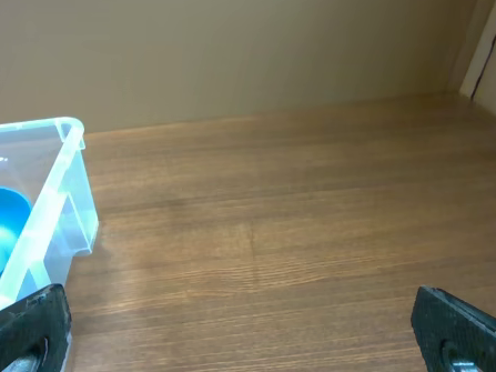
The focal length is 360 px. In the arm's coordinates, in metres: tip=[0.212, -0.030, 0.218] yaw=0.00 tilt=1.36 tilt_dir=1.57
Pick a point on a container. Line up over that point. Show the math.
Container: at (20, 157)
Spot straight below the gripper: below the picture
Offset right in the picture: about -0.273 m
Offset up in the picture: about 0.288 m
Picture right, in the arm's axes = (cos(yaw), sin(yaw)) = (cos(0.00), sin(0.00)) = (1.000, 0.000)
Picture up, in the arm's axes = (-sin(yaw), cos(yaw)) = (0.000, 1.000)
Move = offset right * picture right + offset up * picture up = -0.273 * (1.000, 0.000) + 0.288 * (0.000, 1.000) = (-0.273, 0.288) m
Goal = tip + move = (0.212, -0.030) + (-0.273, 0.288) = (-0.061, 0.258) m
Length of the move = sqrt((-0.273)^2 + 0.288^2) = 0.397 m
Already lined up (within 0.02 m)? 0.397 >= 0.02, so no
